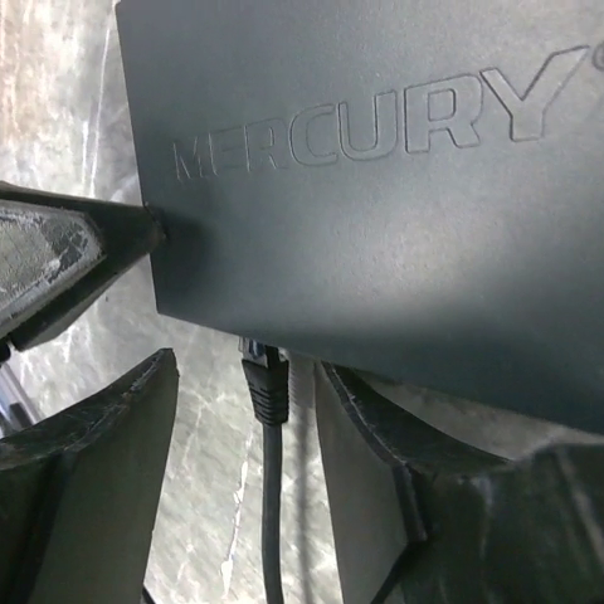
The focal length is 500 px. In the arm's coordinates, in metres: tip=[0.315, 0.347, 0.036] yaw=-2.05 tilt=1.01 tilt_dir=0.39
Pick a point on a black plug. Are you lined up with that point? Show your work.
Black plug: at (266, 380)
Where the gripper would land if lowered straight down: (252, 357)
Offset right in the image ~ 0.005 m
Offset up in the image ~ -0.007 m
Image right, in the arm's axes = (cos(yaw), sin(yaw)) = (cos(-2.05), sin(-2.05)) = (-0.461, -0.887)
Image up, in the arm's axes = (-sin(yaw), cos(yaw)) = (0.887, -0.461)
Move = offset right * image right + offset up * image up = 0.005 * (-0.461, -0.887) + (-0.007) * (0.887, -0.461) = (-0.009, -0.001) m
Target = tip + move = (0.315, 0.347) + (-0.009, -0.001) = (0.306, 0.346) m
Distance to move = sqrt((-0.009)**2 + (-0.001)**2) = 0.009 m
Lined up (within 0.02 m)? 0.009 < 0.02, so yes
